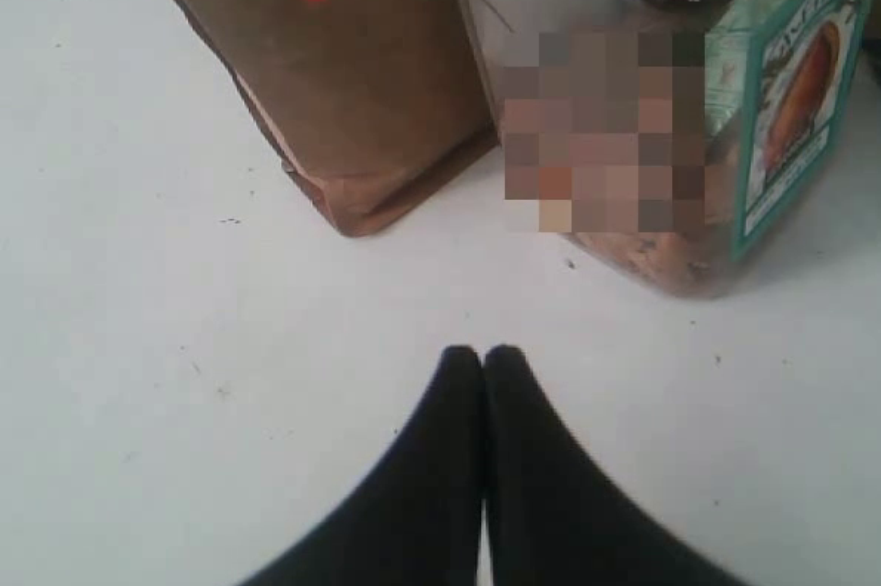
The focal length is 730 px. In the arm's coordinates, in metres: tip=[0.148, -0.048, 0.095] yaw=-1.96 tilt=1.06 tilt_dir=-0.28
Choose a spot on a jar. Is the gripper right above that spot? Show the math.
Jar: pixel (667, 30)
Spot straight below the gripper: (550, 567)
Offset right in the image ≈ 0.042 m
Offset up in the image ≈ 0.081 m
Image right, in the arm's axes = (cos(yaw), sin(yaw)) = (cos(-1.96), sin(-1.96)) = (-0.379, -0.925)
Image up, in the arm's axes = (-sin(yaw), cos(yaw)) = (0.925, -0.379)
Move = offset right * image right + offset up * image up = 0.042 * (-0.379, -0.925) + 0.081 * (0.925, -0.379) = (0.059, -0.070) m
New position = tip + move = (0.148, -0.048) + (0.059, -0.070) = (0.207, -0.118) m
Distance to move = sqrt(0.059^2 + (-0.070)^2) = 0.092 m
Lined up (within 0.02 m)? 0.092 >= 0.02, so no
